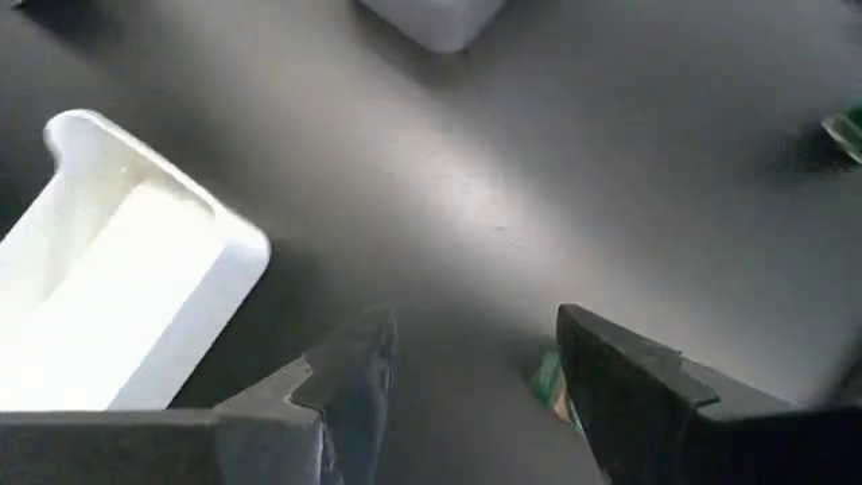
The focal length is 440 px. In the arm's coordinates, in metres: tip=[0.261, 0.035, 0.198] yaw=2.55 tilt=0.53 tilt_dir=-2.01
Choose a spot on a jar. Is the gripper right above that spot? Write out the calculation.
Jar: at (544, 377)
Going straight down, the gripper lands at: (477, 319)
Error right in the picture ≈ 0.046 m
Error up in the picture ≈ -0.039 m
Picture right, in the arm's axes = (cos(yaw), sin(yaw)) = (cos(2.55), sin(2.55)) = (-0.830, 0.558)
Picture up, in the arm's axes = (-sin(yaw), cos(yaw)) = (-0.558, -0.830)
Move = error right · picture right + error up · picture up = 0.046 · (-0.830, 0.558) + (-0.039) · (-0.558, -0.830) = (-0.016, 0.058) m
Goal = tip + move = (0.261, 0.035) + (-0.016, 0.058) = (0.245, 0.093) m
Length of the move = √((-0.016)² + 0.058²) = 0.060 m
Lined up (within 0.02 m)? 0.060 ≥ 0.02, so no
